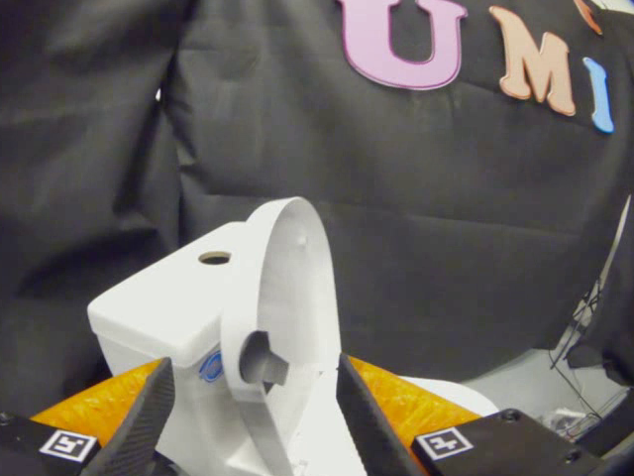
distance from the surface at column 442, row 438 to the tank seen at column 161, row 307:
26.3 cm
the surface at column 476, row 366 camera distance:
92.2 cm
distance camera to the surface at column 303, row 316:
51.7 cm
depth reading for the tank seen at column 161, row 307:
26.5 cm
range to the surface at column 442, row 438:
7.2 cm
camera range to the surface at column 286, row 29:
55.0 cm
